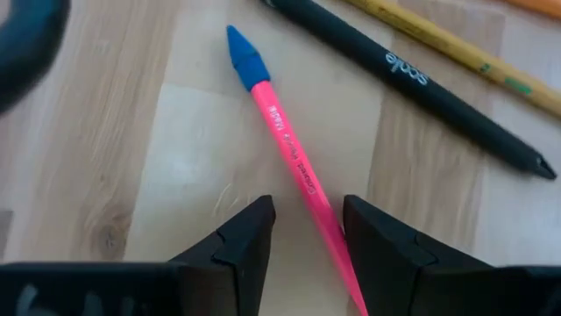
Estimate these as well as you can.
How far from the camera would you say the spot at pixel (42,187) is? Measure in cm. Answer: Depth: 8.9 cm.
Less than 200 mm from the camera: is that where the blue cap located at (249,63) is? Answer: yes
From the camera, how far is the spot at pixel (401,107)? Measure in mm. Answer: 93 mm.
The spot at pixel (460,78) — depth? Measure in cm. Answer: The spot at pixel (460,78) sits about 9.2 cm away.
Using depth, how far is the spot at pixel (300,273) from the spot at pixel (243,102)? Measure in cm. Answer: ~5.9 cm
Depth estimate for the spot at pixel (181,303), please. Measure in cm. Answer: I'd estimate 3.5 cm.
